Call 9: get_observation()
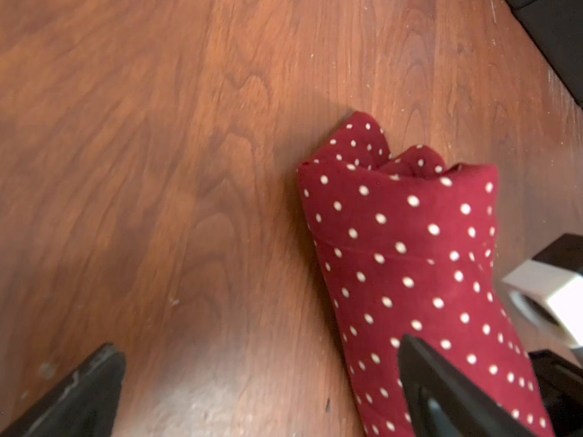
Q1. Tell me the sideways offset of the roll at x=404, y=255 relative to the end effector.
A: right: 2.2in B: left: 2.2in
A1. A: right: 2.2in

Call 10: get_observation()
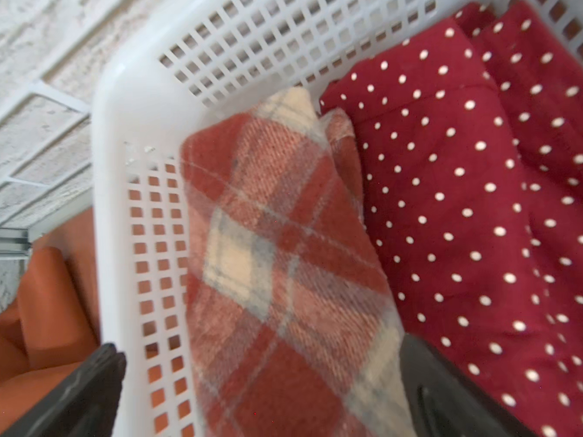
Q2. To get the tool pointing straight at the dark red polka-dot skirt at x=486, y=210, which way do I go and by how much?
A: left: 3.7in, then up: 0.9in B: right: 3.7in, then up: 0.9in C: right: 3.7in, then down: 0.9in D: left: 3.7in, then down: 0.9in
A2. B: right: 3.7in, then up: 0.9in

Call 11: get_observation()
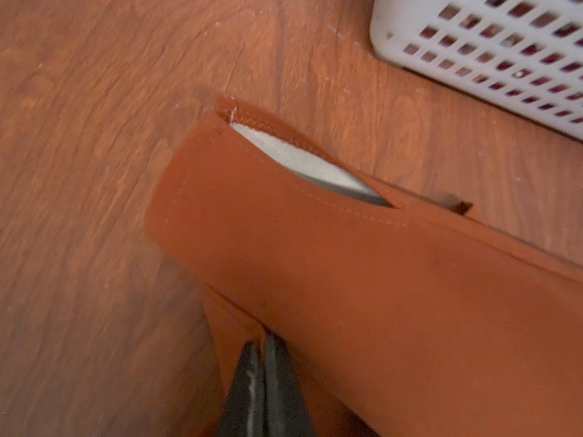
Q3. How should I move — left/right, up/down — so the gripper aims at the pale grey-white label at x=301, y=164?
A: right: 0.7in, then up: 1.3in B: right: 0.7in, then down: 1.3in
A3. A: right: 0.7in, then up: 1.3in

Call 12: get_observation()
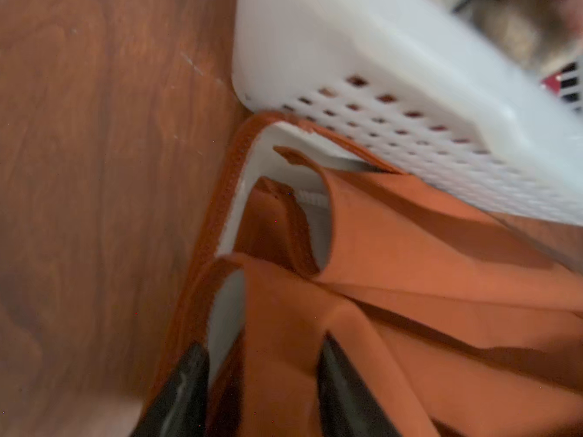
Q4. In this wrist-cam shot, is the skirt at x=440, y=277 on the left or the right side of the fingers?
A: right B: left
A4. A: right

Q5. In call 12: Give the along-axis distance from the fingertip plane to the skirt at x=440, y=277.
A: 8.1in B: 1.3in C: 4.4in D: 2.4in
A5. B: 1.3in

